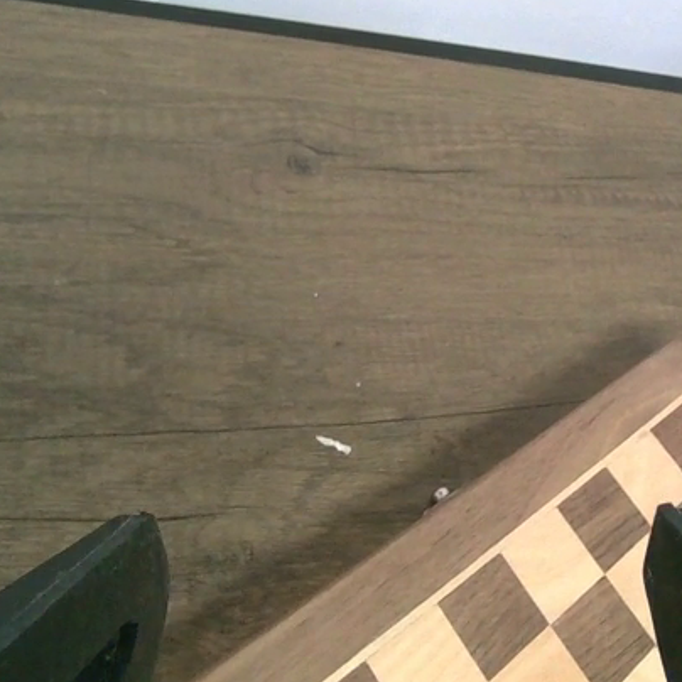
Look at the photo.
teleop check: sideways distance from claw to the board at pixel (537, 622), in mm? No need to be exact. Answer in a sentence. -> The left/right gap between the gripper fingers and the board at pixel (537, 622) measures 47 millimetres to the right.
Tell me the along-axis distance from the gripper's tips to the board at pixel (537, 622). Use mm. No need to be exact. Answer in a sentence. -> The forward distance from the fingertips along the gripper's pointing direction to the board at pixel (537, 622) is 94 millimetres.
